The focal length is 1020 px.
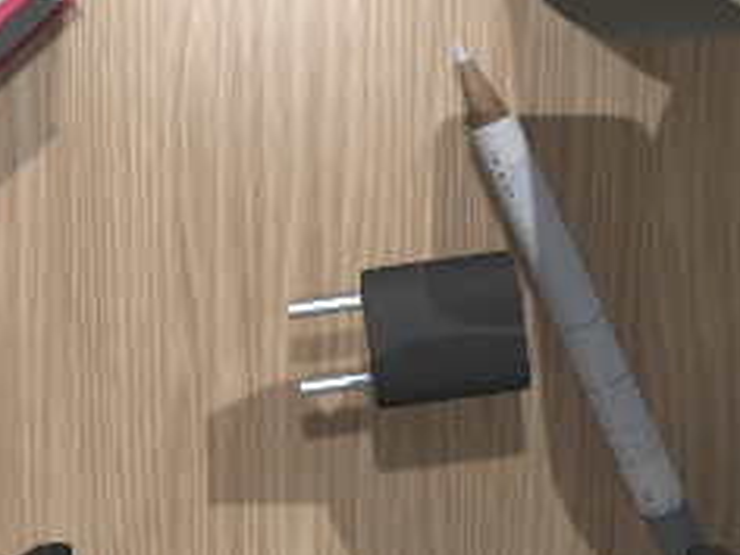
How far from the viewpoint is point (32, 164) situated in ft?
0.803

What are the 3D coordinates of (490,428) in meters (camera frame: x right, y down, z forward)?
(0.030, 0.037, 0.260)

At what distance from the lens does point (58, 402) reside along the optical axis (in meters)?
0.258

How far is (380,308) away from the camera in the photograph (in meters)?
0.230

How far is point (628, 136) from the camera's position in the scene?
0.244 metres

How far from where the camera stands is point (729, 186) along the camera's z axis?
246 mm

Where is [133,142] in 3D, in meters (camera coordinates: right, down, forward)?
(-0.057, -0.033, 0.244)

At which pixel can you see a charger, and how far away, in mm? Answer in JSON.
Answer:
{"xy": [434, 330], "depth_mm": 230}

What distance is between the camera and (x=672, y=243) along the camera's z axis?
0.249m

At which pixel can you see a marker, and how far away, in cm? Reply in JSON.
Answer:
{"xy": [578, 315], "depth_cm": 24.2}

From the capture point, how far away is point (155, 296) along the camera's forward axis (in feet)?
0.826

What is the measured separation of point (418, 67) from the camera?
0.787 feet
